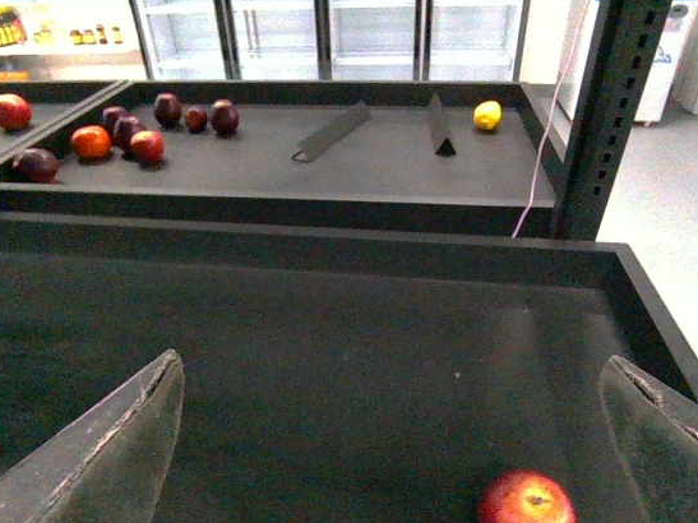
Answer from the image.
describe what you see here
black display bins in what looks like a store, mostly empty apart from some scattered fruit, with glass-door fridges in the background.

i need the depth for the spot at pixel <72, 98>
About 161.7 centimetres.

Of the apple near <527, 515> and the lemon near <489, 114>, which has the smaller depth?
The apple.

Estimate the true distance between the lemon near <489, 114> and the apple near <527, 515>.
About 108.6 centimetres.

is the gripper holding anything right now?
no, nothing

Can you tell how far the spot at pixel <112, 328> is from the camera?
About 72.0 centimetres.

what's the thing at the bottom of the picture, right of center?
it's a round, shiny red fruit that looks like an apple.

